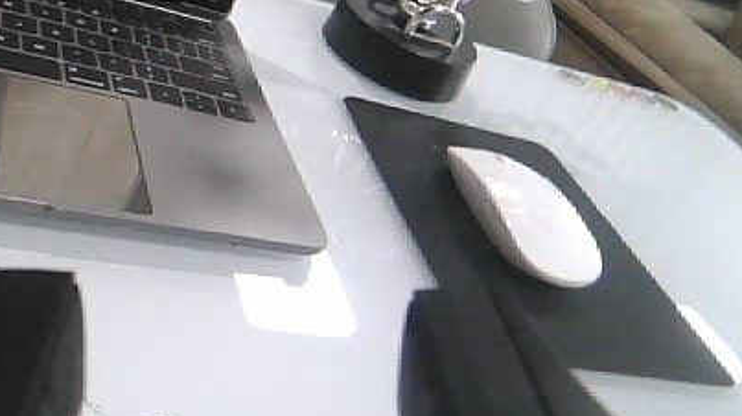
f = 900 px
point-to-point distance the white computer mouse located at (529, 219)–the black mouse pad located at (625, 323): 72mm.
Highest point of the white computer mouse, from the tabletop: 28mm.
